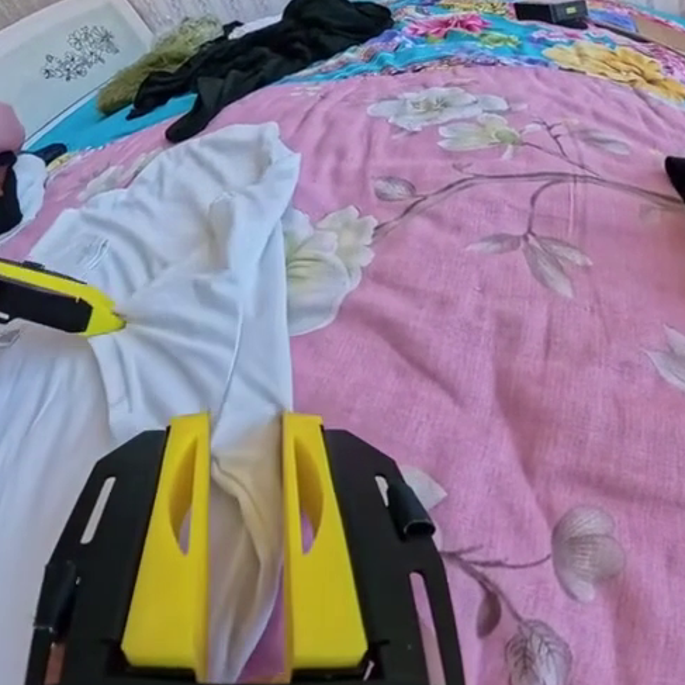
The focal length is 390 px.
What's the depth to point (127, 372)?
0.182 m
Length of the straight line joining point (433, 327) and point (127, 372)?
0.151 m
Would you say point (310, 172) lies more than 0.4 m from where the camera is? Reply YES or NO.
NO
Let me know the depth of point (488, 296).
0.174 m
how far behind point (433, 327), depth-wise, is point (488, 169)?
0.060 m
